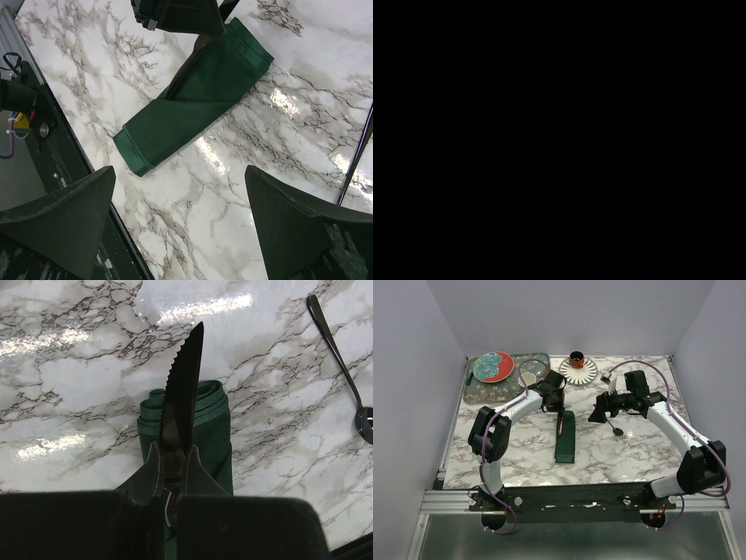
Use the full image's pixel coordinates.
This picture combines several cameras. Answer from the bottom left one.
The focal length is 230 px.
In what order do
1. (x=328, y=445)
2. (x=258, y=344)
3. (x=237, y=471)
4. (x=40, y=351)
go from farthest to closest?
1. (x=328, y=445)
2. (x=237, y=471)
3. (x=258, y=344)
4. (x=40, y=351)

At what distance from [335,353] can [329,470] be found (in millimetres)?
156

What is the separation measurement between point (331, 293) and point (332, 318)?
0.075 ft

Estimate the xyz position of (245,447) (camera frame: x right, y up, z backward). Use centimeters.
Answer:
(6.2, -2.7, -24.5)

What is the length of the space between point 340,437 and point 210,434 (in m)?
0.197

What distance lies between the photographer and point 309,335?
0.220 meters

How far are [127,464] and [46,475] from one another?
0.222ft

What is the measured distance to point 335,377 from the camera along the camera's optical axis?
0.813ft

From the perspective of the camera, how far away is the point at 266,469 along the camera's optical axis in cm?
26.5

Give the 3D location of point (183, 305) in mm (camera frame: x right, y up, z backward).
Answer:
(-3, 92, -177)

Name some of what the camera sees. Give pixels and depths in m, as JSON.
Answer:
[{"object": "slim matte black serrated knife", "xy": [182, 390], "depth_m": 0.123}]

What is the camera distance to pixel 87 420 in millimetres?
186

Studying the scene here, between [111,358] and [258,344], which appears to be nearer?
[111,358]

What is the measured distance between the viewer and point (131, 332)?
17.3 centimetres

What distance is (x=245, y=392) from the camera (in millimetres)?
221

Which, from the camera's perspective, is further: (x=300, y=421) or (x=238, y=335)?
(x=300, y=421)

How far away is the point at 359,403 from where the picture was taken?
0.269 metres

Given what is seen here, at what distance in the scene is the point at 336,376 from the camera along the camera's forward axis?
0.815 feet
